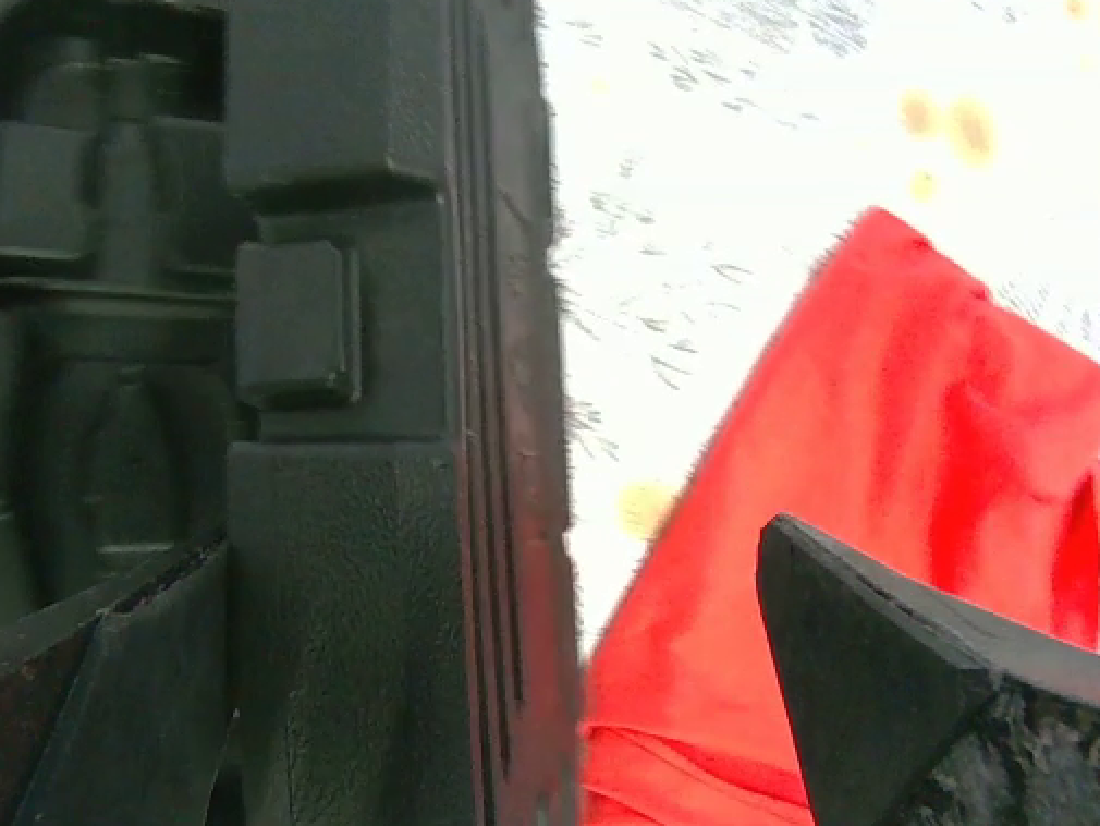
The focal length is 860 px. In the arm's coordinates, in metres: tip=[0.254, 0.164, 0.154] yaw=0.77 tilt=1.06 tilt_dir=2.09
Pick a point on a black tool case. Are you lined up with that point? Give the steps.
Black tool case: pixel (208, 158)
Going straight down, the gripper lands at: (331, 541)
Gap right in the picture ≈ -0.046 m
Gap up in the picture ≈ 0.115 m
Picture right, in the arm's axes = (cos(yaw), sin(yaw)) = (cos(0.77), sin(0.77)) = (0.718, 0.696)
Picture up, in the arm's axes = (-sin(yaw), cos(yaw)) = (-0.696, 0.718)
Move = gap right · picture right + gap up · picture up = -0.046 · (0.718, 0.696) + 0.115 · (-0.696, 0.718) = (-0.113, 0.051) m
Goal = tip + move = (0.254, 0.164) + (-0.113, 0.051) = (0.141, 0.215) m
Distance to move = √((-0.113)² + 0.051²) = 0.124 m
Lined up (within 0.02 m)? 0.124 ≥ 0.02, so no
